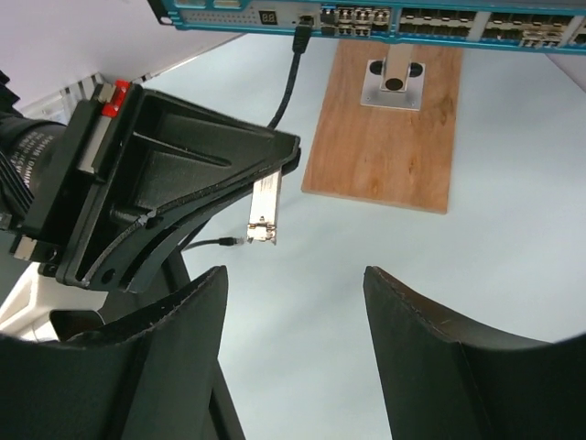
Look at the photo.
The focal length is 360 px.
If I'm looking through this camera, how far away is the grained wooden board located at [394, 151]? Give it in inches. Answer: Roughly 21.5 inches
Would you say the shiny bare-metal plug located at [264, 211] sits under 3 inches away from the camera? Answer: No
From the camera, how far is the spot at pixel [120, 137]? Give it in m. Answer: Roughly 0.179 meters
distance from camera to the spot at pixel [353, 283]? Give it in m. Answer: Roughly 0.506 meters
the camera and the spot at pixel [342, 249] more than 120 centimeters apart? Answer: No
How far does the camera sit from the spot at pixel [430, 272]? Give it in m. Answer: Roughly 0.493 meters
